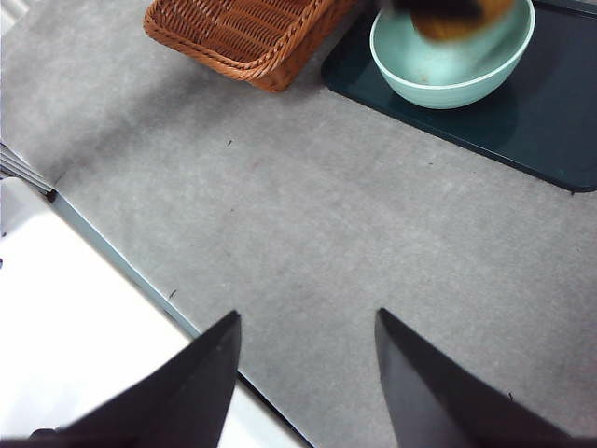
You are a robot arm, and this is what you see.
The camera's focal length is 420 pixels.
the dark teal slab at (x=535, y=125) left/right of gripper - right
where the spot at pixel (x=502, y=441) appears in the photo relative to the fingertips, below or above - below
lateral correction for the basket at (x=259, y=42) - left
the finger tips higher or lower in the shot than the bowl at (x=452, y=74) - lower
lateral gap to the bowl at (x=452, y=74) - right: 13 cm
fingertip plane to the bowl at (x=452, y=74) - 29 cm
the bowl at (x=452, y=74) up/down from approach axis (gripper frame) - up: 6 cm
